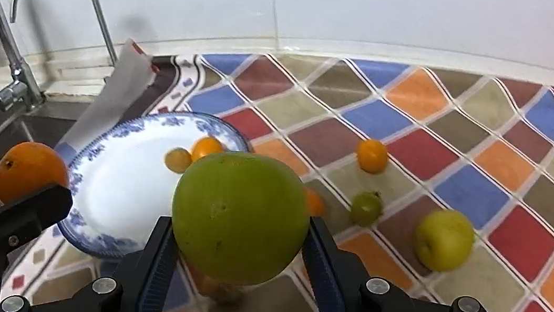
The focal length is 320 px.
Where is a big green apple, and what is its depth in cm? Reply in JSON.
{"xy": [239, 218], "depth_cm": 9.9}
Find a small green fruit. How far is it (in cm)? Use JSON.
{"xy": [366, 207], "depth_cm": 24.9}
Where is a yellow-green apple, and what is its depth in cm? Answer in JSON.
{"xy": [444, 240], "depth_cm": 18.9}
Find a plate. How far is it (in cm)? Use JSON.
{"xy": [115, 190], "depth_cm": 32.6}
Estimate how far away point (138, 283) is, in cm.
8.0
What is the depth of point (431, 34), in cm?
36.9
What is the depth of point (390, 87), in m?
0.396
